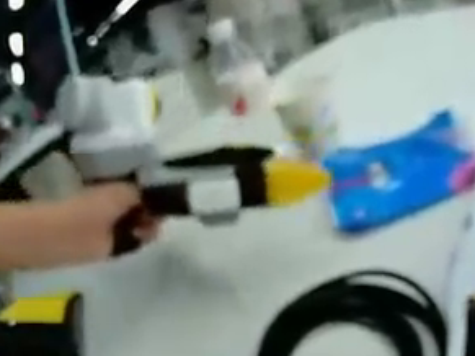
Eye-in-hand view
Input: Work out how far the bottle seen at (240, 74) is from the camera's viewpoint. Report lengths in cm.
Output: roughly 39.8 centimetres
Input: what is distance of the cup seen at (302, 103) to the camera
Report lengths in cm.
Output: roughly 33.2 centimetres
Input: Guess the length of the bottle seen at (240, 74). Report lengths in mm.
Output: roughly 115 millimetres
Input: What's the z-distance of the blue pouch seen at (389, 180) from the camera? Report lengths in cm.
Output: roughly 27.1 centimetres
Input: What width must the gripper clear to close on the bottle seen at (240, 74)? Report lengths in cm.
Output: roughly 6.1 centimetres
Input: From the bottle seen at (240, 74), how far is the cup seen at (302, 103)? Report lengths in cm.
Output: roughly 10.2 centimetres
